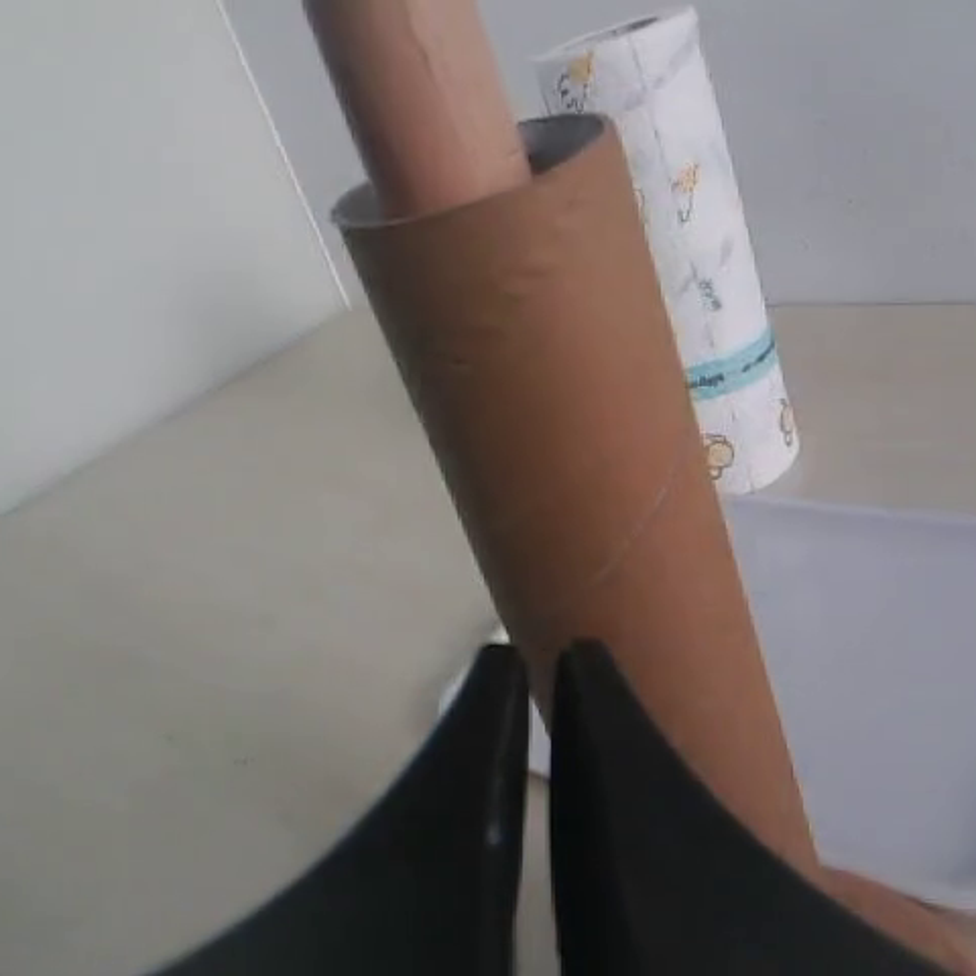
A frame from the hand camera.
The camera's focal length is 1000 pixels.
Tell me the sideways offset of the paper towel roll at pixel x=635, y=72 relative to the end effector.
=> Right 4.6 cm.
Along the gripper's pointing direction, how far is the fingertip plane from the paper towel roll at pixel x=635, y=72?
=> Approximately 39.4 cm.
Give the sideways, vertical and forward/back distances from the fingertips to the brown tube at pixel x=517, y=303.
=> Left 0.4 cm, up 3.8 cm, forward 5.4 cm.
up or down in the cam view to aim at the paper towel roll at pixel x=635, y=72
=> Up.
